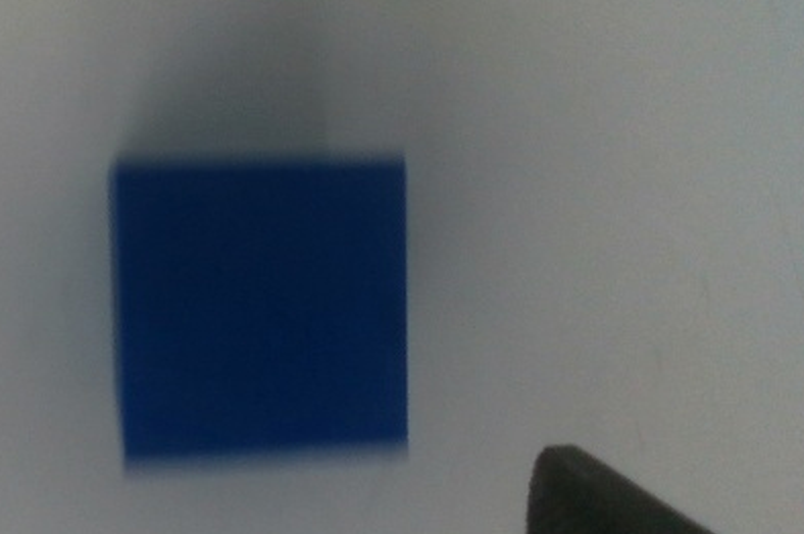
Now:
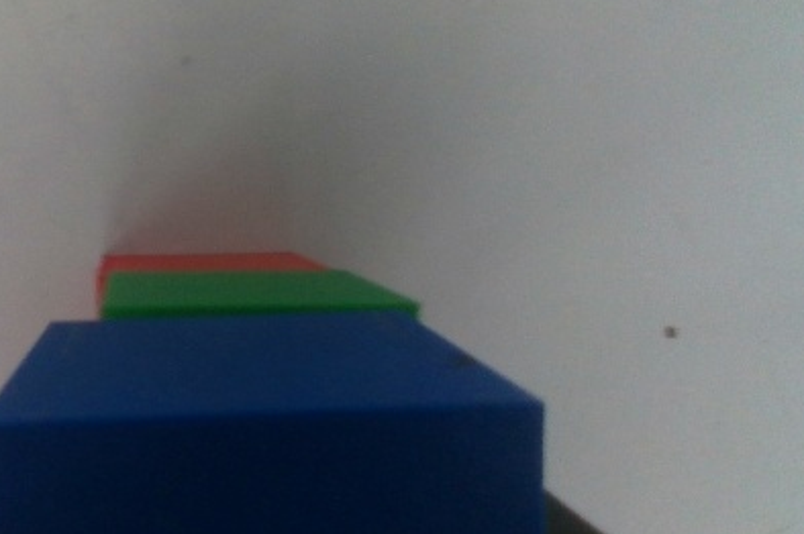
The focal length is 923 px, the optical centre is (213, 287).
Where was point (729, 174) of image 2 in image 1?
out of view
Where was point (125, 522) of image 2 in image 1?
moved
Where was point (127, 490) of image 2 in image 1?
moved
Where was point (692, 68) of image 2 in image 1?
out of view
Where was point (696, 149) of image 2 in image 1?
out of view
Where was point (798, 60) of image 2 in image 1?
out of view
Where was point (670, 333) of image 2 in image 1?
out of view
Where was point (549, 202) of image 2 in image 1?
out of view
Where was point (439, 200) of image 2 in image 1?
out of view
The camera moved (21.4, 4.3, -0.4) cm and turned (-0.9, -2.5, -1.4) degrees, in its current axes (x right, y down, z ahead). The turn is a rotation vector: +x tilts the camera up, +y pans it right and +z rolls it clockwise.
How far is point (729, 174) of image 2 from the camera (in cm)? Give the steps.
In image 1: out of view, so can't triangulate
Estimated depth ≈ 25.2 cm
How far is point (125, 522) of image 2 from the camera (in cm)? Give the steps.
In image 1: it moved, so can't triangulate
Estimated depth ≈ 8.7 cm
